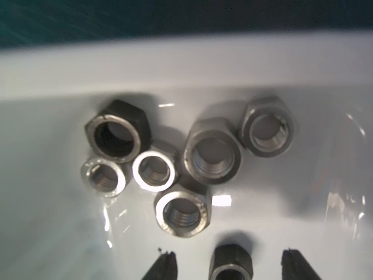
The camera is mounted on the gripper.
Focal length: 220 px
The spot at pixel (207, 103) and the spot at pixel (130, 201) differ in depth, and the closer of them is the spot at pixel (207, 103).
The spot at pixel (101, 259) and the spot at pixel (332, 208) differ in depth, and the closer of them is the spot at pixel (332, 208).
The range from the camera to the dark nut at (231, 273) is 4 in.
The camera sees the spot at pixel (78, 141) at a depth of 4 in.
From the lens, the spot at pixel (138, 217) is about 4 in away.
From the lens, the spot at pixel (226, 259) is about 4 in away.
